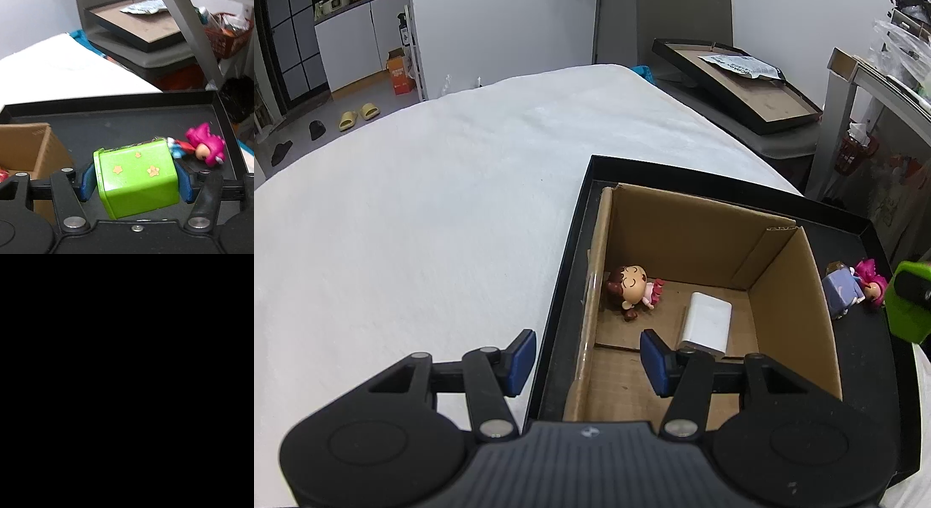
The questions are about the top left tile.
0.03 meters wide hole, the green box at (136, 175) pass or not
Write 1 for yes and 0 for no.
0

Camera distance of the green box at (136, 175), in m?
0.108

